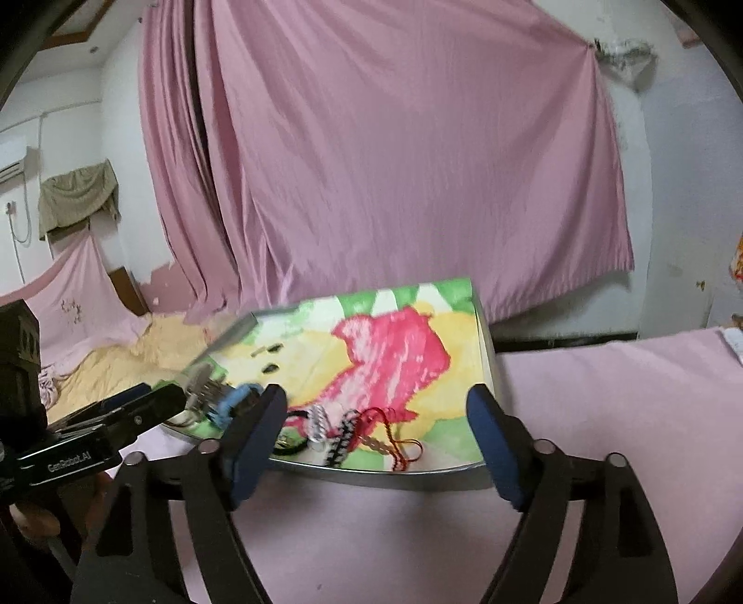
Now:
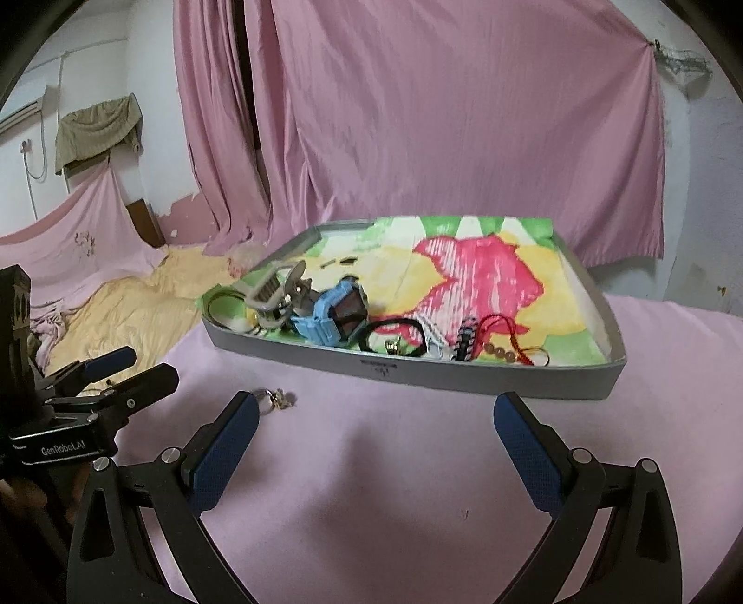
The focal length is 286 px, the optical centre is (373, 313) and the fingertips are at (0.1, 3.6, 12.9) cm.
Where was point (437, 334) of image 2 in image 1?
[322, 428]
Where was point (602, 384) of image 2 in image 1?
[474, 482]
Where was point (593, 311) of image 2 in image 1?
[491, 386]
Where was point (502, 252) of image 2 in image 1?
[415, 325]
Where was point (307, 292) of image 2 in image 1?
[219, 390]
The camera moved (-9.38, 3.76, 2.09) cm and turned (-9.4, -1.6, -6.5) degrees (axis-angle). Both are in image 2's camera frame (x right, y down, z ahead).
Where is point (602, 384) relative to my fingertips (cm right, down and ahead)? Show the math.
Match in image 1: (474, 482)
Lens distortion: too large to triangulate
Depth by eye ≈ 13.5 cm
Right of the camera ≈ 14.6 cm
Down from the camera ≈ 4.5 cm
From the fingertips = (right, down, depth) - fingertips = (14.6, 4.5, 13.5) - (0.1, 3.6, 12.9) = (14.5, 0.9, 0.6) cm
Would the fingertips close on that exact spot? no
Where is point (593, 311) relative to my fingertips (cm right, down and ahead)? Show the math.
Match in image 1: (491, 386)
Lens distortion: too large to triangulate
Depth by eye ≈ 18.9 cm
Right of the camera ≈ 18.6 cm
Down from the camera ≈ -0.1 cm
From the fingertips = (right, down, depth) - fingertips = (18.6, -0.1, 18.9) - (0.1, 3.6, 12.9) = (18.5, -3.7, 6.0) cm
Would the fingertips close on that exact spot? no
